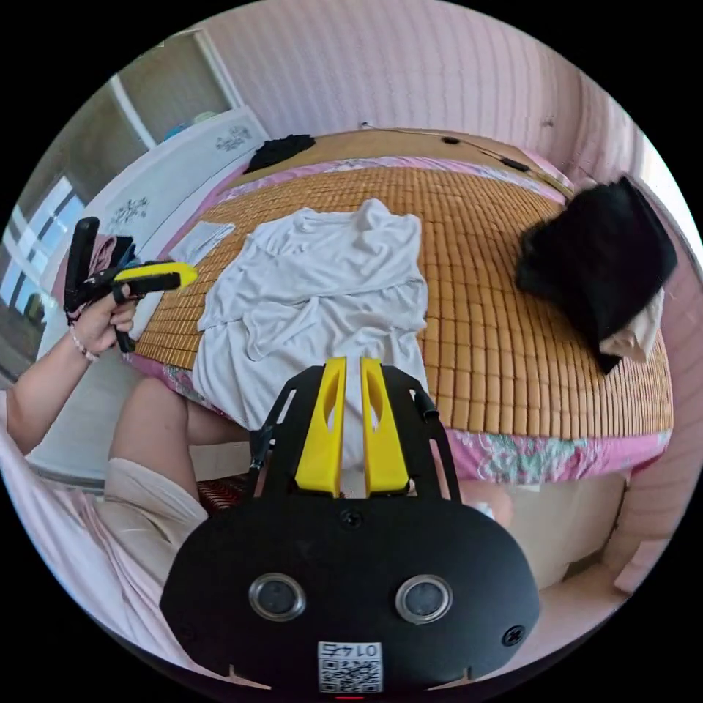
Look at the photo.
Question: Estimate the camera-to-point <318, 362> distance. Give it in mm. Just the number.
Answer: 296

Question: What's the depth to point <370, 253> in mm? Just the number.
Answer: 365

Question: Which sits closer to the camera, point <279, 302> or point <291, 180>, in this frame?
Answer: point <279, 302>

